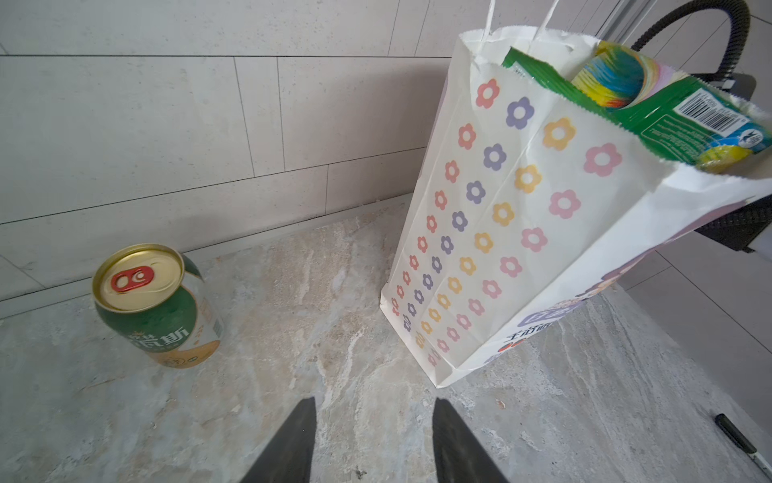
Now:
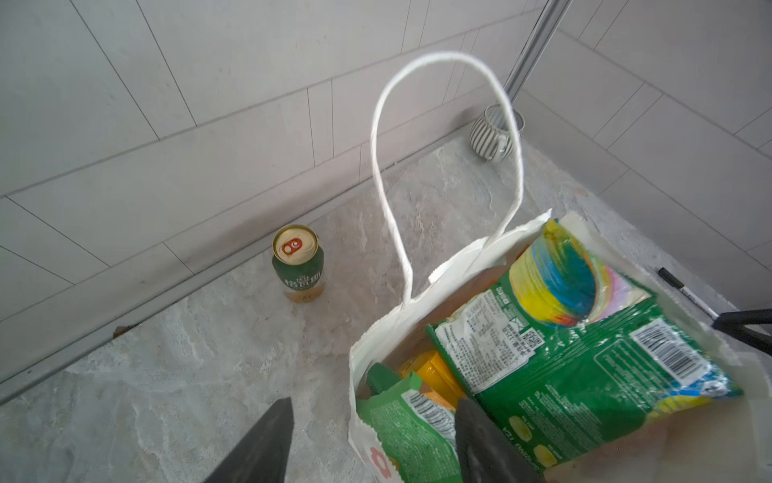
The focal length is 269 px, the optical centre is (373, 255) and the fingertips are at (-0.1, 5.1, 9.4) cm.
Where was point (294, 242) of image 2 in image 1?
[140, 273]
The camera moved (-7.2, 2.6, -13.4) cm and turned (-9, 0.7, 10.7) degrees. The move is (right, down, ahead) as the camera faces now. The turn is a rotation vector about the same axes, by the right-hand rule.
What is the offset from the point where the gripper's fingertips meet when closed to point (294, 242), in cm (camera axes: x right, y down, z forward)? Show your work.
Same point in image 1: (140, 273)
Lens distortion: small
Corrected for the turn = (140, 273) rotated by (9, -0.7, -10.7) degrees = (140, 274)
Shift in x = 140 − 294 = -154 px
Pixels from centre = 140 − 373 = -233 px
Depth = (focal length × move right − pixels from centre × move ahead) ÷ shift = (269 × (-7.2) − (-233) × (-13.4)) ÷ (-154) = (-1936.8 − 3122.2) ÷ (-154) = -5059 ÷ (-154) = 32.9 cm
Right of the camera = (x − centre x) × depth ÷ focal length = (294 − 373) × 32.9 ÷ 269 = -9.7 cm
Down from the camera = (y − centre y) × depth ÷ focal length = (242 − 255) × 32.9 ÷ 269 = -1.6 cm
Offset = (right, down, depth) − fingertips = (-9.7, -1.6, 32.9) − (-0.1, 5.1, 9.4) = (-9.6, -6.7, 23.5) cm
Between the fingers? no
